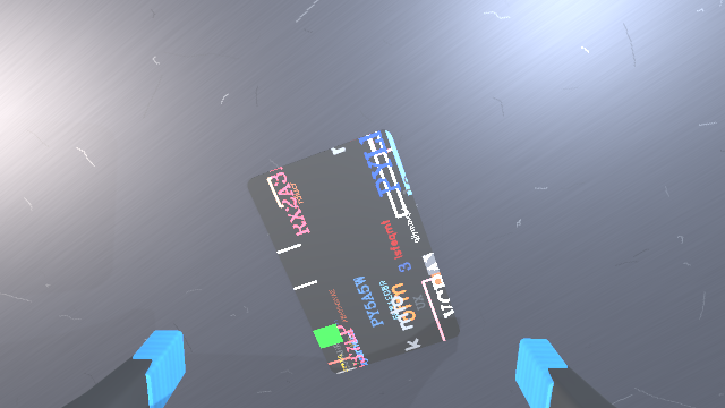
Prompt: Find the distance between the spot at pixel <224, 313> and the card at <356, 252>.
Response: About 5.8 cm.

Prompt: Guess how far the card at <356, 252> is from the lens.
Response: About 16.3 cm.

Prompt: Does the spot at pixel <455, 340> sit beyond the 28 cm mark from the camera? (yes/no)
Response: No.

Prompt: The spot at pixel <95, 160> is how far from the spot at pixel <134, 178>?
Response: About 1.4 cm.

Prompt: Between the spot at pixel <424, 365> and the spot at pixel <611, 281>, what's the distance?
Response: About 7.8 cm.

